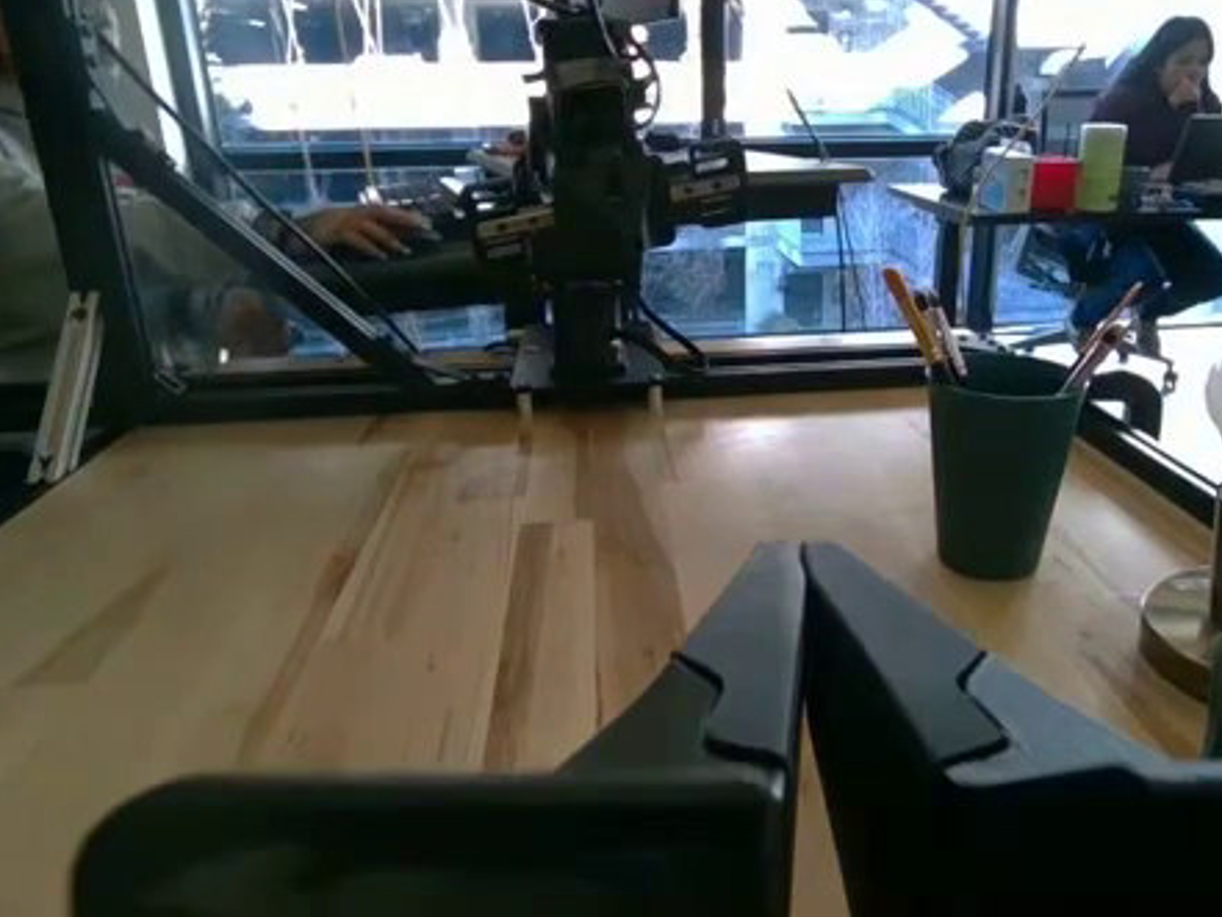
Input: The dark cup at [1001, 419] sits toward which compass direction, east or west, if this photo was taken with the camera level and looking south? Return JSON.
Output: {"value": "west"}
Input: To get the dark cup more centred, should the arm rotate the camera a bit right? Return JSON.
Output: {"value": "yes"}
